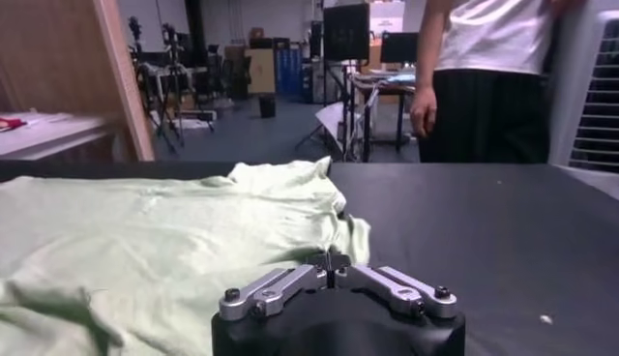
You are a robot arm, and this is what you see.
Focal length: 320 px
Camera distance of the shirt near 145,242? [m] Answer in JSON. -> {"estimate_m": 0.332}
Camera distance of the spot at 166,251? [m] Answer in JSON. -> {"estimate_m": 0.315}
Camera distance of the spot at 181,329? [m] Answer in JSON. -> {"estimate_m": 0.223}
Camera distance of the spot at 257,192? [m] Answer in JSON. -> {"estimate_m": 0.445}
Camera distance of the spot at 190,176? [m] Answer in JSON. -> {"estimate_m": 0.522}
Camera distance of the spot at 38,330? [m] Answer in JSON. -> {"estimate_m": 0.227}
